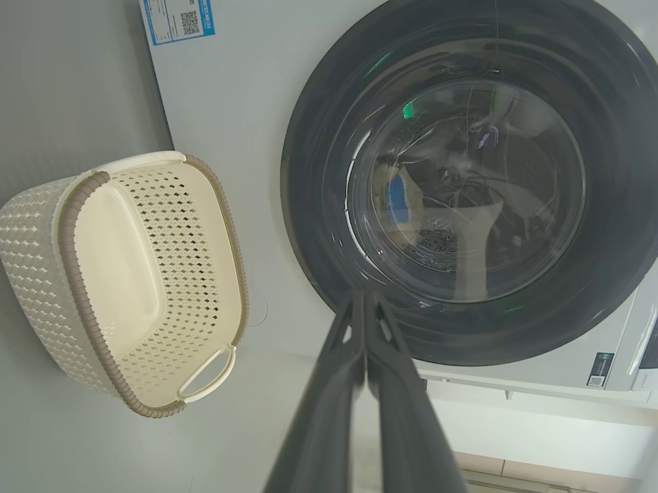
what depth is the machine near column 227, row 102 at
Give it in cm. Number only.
45.0
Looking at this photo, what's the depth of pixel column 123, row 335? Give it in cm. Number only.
47.4
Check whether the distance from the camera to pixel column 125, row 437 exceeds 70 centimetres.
No
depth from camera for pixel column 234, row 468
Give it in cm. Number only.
79.0
